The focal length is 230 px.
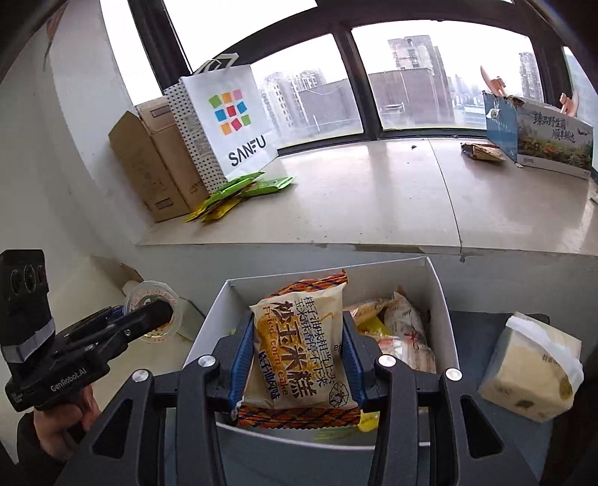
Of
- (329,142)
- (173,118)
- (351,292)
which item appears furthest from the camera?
(329,142)

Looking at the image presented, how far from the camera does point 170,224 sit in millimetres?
665

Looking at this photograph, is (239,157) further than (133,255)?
No

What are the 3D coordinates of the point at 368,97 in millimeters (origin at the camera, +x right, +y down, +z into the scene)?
(233, -510, 572)

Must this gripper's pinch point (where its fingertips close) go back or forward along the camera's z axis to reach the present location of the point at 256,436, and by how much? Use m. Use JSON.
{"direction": "forward", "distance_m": 0.027}

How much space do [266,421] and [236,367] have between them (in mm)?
48

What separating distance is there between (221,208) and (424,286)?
1.512ft

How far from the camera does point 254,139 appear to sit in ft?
2.369

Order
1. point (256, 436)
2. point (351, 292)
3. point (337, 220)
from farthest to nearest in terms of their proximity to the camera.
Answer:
point (337, 220)
point (351, 292)
point (256, 436)

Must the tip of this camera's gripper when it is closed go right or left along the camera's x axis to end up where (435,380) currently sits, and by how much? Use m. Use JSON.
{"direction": "right", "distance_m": 0.053}

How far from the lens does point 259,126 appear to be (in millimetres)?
729

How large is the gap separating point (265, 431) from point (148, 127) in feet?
2.442

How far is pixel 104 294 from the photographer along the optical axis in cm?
88.4

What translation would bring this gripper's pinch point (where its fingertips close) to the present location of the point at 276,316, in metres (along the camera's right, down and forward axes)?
(-0.010, -0.009, -0.023)

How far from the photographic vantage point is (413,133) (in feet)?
1.924

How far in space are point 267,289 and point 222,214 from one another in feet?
0.877

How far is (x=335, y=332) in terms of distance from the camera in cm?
10.2

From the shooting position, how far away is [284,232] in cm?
37.2

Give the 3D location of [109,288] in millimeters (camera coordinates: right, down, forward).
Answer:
(-984, 158, 921)

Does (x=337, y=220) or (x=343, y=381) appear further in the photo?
(x=337, y=220)

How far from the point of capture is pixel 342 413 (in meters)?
0.093

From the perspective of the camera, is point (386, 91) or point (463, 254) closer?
point (463, 254)

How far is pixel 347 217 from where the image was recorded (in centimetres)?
34.7

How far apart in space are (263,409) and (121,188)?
0.857m

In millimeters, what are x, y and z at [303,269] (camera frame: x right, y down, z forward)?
(14, 18, 364)

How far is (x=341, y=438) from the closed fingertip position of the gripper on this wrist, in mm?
181

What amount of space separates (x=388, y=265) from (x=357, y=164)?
34.7 cm
